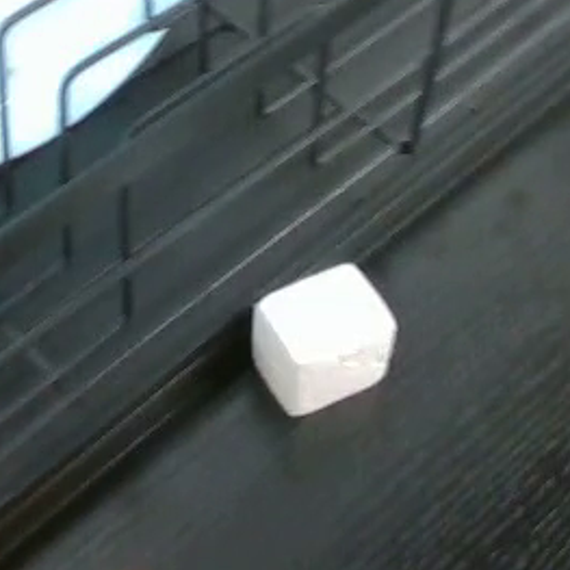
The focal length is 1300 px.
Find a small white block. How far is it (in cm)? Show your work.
Pixel: (324, 339)
Edge pixels: (257, 368), (390, 309)
Size in pixels = √((390 − 257)² + (368 − 309)²) = 145 px
True size ≈ 4.8 cm
Distance = focal length × true size / size in pixels = 1300 × 4.8 / 145 = 43.0 cm
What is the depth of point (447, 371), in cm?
43.8
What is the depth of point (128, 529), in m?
0.39
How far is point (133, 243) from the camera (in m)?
0.47
